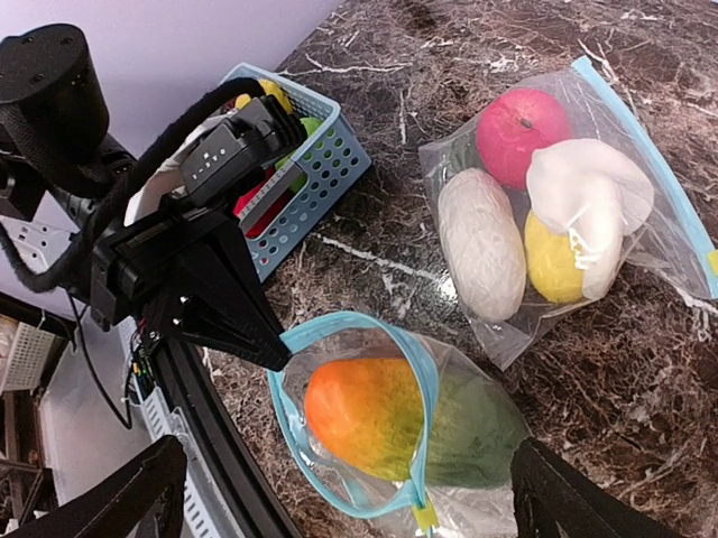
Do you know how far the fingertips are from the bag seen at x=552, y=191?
Around 17.8cm to the bag seen at x=552, y=191.
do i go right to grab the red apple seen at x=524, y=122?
yes
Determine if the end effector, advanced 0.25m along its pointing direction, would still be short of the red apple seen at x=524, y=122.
no
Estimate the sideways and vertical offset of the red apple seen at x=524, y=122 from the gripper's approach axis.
Move the gripper 12.0cm to the right and 7.8cm up.
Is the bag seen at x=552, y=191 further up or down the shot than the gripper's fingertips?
In the shot, the bag seen at x=552, y=191 appears further up.
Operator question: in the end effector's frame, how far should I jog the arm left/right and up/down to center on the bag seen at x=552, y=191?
Aligning the claw with the bag seen at x=552, y=191 in the gripper's own frame takes 11.3cm to the right and 4.4cm up.
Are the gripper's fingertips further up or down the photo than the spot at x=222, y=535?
In the photo, the gripper's fingertips appear further up.
